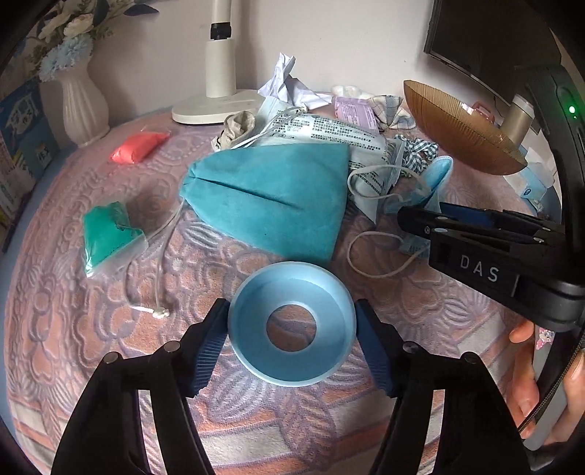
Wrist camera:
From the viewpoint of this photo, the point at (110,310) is 10.8 centimeters away.
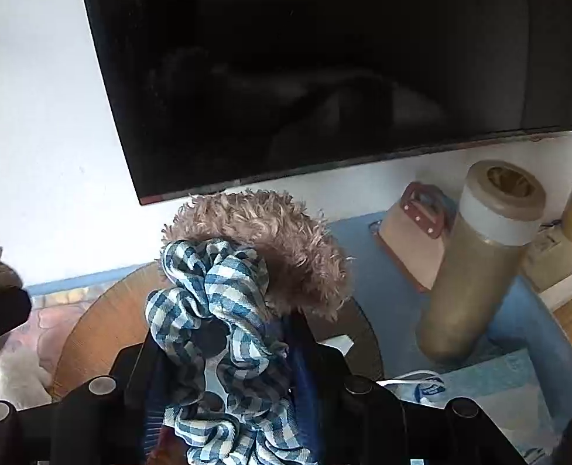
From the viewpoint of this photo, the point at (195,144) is 27.8 centimeters away.
